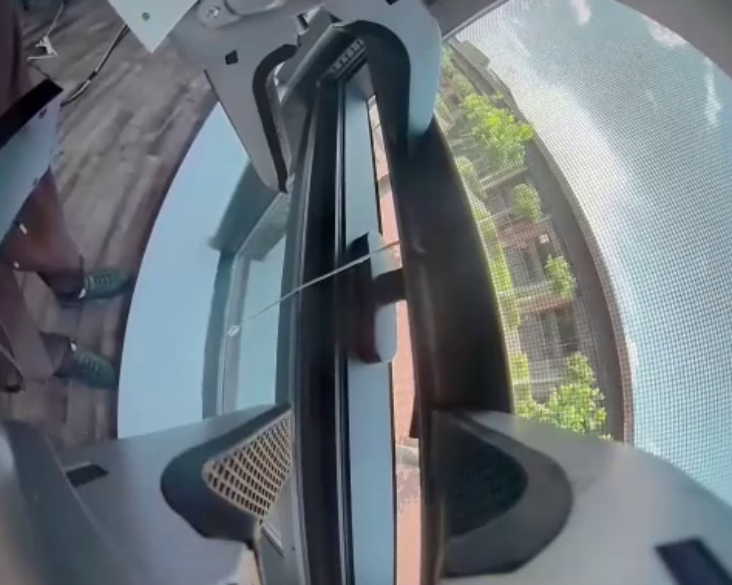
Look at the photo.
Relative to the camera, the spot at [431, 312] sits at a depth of 121 mm.
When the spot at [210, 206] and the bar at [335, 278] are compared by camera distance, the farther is the spot at [210, 206].
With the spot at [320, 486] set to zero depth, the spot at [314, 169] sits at 91 mm.
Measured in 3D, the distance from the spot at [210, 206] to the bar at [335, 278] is 1056 mm.
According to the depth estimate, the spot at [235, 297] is 874 mm from the camera.
